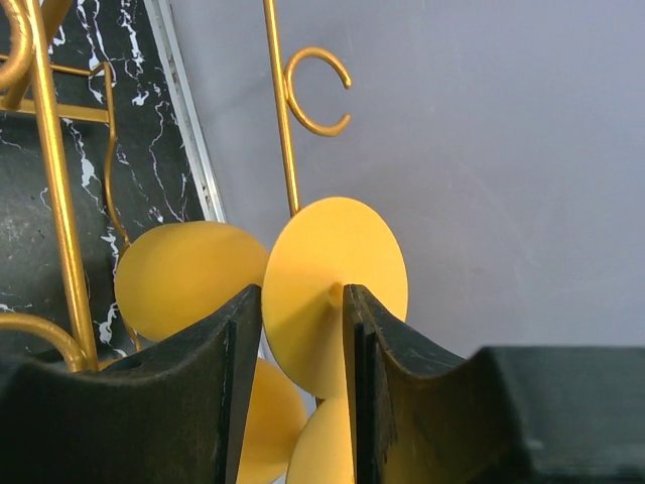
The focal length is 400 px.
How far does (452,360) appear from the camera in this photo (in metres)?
0.08

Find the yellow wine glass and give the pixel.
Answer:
[343, 242]

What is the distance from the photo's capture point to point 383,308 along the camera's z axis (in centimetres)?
11.3

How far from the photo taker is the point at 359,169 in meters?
0.35

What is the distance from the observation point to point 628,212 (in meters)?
0.22

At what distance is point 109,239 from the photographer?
403 mm

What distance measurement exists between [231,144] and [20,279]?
25.5cm

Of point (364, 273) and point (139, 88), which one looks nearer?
point (364, 273)

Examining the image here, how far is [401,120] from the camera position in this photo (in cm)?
30.5

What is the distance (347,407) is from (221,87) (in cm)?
42.3

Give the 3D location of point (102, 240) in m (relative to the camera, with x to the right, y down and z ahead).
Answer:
(-0.224, -0.005, 0.399)

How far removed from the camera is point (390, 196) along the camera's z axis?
1.084 feet

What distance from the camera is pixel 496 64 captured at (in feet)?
0.81

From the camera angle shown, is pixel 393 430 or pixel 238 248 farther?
pixel 238 248

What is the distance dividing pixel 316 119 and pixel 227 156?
0.17 m

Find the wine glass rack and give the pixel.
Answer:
[57,201]

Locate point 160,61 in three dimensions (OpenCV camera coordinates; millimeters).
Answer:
(-186, -212, 451)

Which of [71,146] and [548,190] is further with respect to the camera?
[71,146]

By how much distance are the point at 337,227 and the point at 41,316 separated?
1.130 ft
